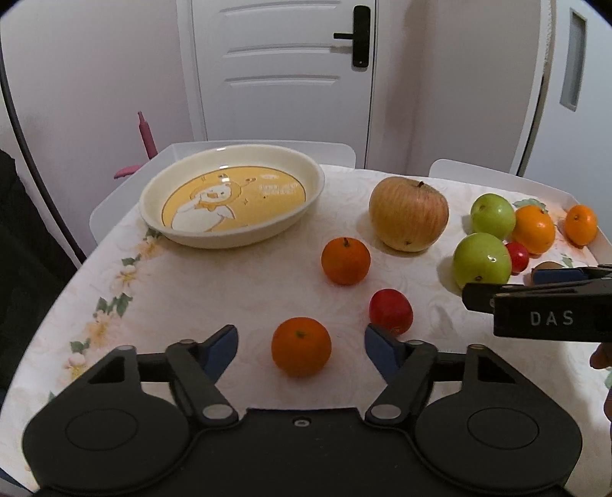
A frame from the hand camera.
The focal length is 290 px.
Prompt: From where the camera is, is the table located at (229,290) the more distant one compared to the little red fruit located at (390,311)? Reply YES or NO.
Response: YES

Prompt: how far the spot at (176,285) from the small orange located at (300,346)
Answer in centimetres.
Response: 12.9

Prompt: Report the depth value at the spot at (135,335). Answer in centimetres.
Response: 18.8

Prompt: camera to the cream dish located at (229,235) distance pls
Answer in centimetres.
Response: 21.7

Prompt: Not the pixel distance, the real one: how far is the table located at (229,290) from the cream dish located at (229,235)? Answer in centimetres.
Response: 4.3

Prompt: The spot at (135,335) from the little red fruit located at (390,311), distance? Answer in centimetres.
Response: 18.7

